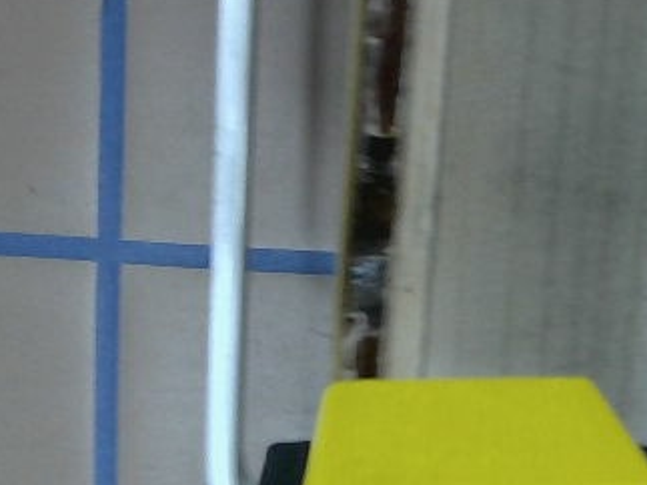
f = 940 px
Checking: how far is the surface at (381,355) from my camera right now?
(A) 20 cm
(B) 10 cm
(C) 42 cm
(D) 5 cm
(A)
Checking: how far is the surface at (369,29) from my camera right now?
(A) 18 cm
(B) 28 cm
(A)
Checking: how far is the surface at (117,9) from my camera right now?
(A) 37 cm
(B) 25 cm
(A)
